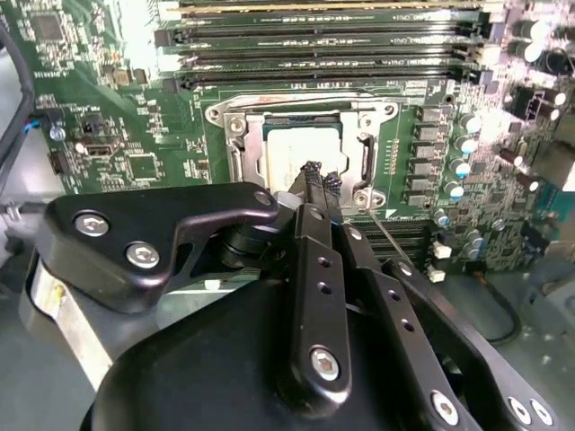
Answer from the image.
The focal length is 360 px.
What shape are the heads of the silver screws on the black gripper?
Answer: The silver screw heads are round.
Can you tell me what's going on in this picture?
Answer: A black robotic gripper with several fingers reaches over a green computer motherboard, with its fingertips near the processor socket.
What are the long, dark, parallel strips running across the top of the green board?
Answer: They look like memory slots on the motherboard.
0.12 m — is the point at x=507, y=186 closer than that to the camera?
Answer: no
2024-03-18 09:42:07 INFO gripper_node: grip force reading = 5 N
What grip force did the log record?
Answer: The log recorded a grip force of 5 N.
